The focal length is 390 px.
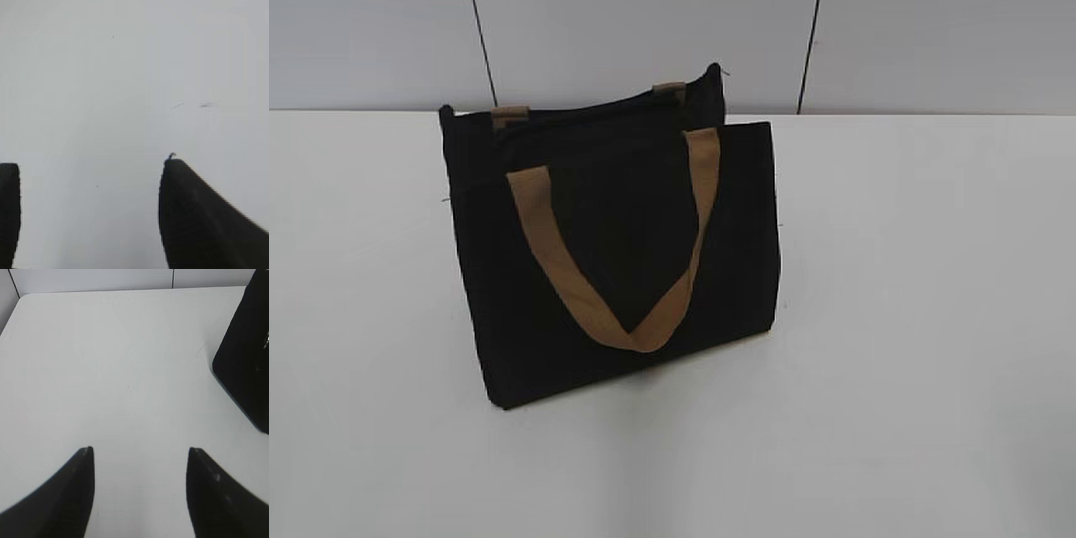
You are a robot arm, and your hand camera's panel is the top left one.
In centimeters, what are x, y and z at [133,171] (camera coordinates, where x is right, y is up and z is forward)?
(-0.2, -3.4, 35.5)

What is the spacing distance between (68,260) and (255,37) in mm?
318

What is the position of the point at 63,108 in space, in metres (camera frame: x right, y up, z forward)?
(-0.069, 0.026, 0.375)

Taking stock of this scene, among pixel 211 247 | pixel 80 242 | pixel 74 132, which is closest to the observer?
pixel 211 247

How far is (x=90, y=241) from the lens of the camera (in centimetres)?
32.0

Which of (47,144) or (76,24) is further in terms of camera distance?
(76,24)

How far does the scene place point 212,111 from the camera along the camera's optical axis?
1.310ft

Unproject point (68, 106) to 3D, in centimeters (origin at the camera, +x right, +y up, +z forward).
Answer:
(-6.5, 2.7, 37.7)

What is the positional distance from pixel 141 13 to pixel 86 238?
265 millimetres

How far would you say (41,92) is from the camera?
38.1 cm

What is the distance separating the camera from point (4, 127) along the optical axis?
356 millimetres

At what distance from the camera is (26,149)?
0.349 m

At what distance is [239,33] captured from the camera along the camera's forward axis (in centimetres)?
45.6

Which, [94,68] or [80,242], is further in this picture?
[94,68]

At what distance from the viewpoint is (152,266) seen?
320 mm

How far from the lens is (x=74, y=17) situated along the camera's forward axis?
434mm

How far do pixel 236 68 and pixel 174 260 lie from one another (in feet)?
1.143

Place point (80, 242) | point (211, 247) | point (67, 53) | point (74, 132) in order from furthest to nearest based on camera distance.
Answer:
point (67, 53) → point (74, 132) → point (80, 242) → point (211, 247)

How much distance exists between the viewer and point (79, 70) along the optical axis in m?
0.400

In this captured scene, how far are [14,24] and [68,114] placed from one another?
0.430 feet

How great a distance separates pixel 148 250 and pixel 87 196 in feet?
0.216

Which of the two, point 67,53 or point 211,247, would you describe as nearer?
point 211,247

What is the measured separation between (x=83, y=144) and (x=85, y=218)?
0.069 m
